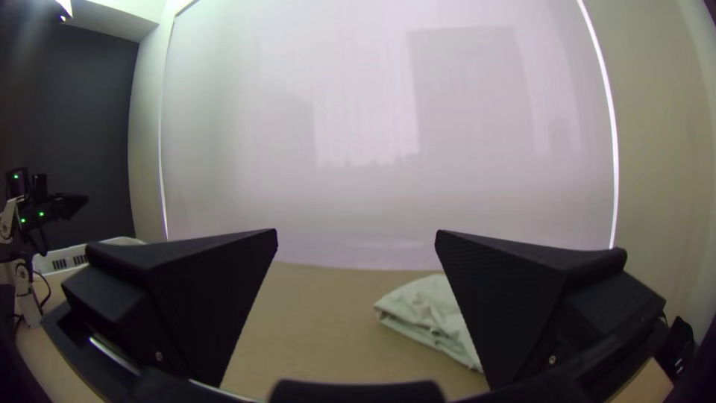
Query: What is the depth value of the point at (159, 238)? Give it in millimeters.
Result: Around 1064 millimeters
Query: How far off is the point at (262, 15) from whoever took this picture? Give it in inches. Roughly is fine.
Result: Around 32 inches
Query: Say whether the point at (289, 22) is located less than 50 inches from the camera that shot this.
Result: Yes
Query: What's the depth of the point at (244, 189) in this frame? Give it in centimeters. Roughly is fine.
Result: Around 83 centimeters
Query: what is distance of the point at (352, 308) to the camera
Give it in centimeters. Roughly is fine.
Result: Around 41 centimeters
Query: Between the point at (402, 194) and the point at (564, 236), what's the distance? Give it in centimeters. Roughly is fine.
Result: Around 49 centimeters
